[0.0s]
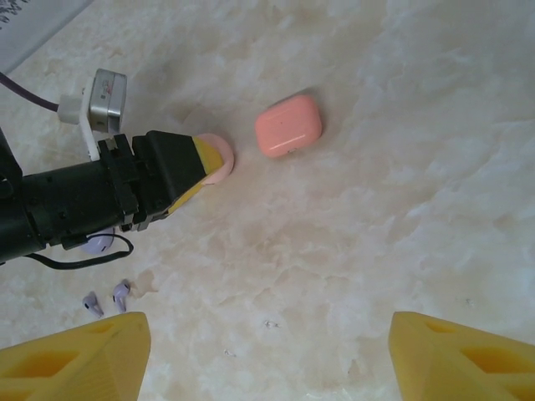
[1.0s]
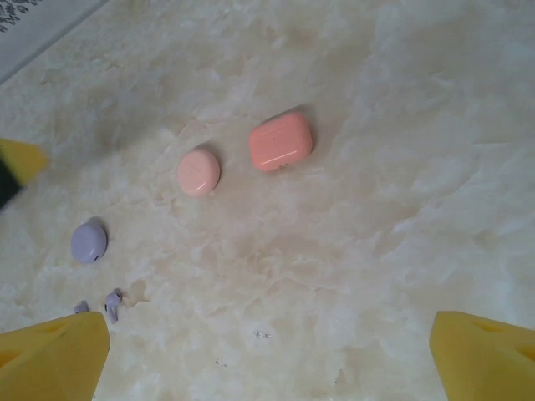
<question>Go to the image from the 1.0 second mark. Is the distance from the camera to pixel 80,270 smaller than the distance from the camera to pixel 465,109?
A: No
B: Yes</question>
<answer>A</answer>
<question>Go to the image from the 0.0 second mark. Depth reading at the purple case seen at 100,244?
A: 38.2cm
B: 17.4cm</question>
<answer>A</answer>
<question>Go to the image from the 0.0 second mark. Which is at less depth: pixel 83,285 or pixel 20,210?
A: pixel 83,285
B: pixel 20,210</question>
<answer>B</answer>
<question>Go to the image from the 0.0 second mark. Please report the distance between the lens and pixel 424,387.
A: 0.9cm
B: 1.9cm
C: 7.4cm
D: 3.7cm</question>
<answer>C</answer>
